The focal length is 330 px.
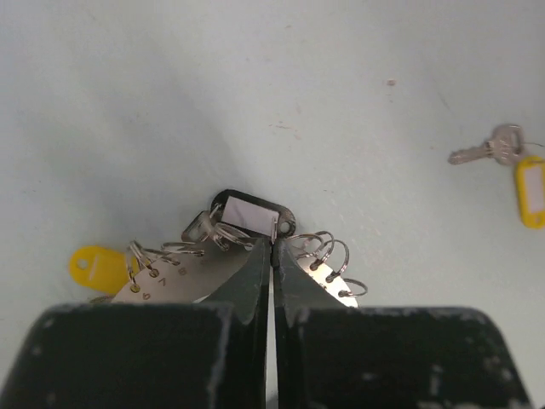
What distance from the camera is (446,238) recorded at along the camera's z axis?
20.8 cm

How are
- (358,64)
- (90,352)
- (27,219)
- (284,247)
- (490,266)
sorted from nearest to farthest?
(90,352) < (284,247) < (27,219) < (358,64) < (490,266)

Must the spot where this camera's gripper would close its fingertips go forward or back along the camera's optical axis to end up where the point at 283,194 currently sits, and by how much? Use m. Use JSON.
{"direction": "forward", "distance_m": 0.038}

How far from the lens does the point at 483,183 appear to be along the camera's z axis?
210 mm

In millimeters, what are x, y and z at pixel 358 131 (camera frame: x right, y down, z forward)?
(48, -44, 193)

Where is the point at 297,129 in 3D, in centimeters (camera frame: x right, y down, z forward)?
(1.2, -4.4, 18.6)

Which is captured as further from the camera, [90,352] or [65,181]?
[65,181]

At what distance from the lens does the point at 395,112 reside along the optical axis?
0.196 metres

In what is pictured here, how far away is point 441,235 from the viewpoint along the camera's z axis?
20.7cm

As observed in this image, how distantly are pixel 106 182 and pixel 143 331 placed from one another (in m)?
0.158

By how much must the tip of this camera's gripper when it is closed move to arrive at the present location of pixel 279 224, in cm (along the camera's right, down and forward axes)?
(0.4, -0.8, 3.8)

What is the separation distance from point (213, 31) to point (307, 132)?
0.073m

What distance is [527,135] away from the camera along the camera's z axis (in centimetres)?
21.3

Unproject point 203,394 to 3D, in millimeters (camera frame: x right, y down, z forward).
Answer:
(-7, 17, 30)

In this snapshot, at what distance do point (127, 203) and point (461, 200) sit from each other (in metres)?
0.197

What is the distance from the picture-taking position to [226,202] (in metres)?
0.181

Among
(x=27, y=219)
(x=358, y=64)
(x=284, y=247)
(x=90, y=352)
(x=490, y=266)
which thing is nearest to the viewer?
(x=90, y=352)

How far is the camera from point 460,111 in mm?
203

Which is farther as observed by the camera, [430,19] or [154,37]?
[430,19]

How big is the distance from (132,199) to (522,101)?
0.244 m

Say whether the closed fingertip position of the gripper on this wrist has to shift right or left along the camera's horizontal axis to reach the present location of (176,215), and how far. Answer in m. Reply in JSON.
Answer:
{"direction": "left", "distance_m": 0.051}

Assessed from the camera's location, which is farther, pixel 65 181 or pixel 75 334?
pixel 65 181

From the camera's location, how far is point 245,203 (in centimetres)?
18.3

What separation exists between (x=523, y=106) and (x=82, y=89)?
0.853 feet

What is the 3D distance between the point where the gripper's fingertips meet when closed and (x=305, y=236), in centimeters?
4.5

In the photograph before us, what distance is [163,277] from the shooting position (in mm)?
167

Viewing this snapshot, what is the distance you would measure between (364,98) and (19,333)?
224 mm
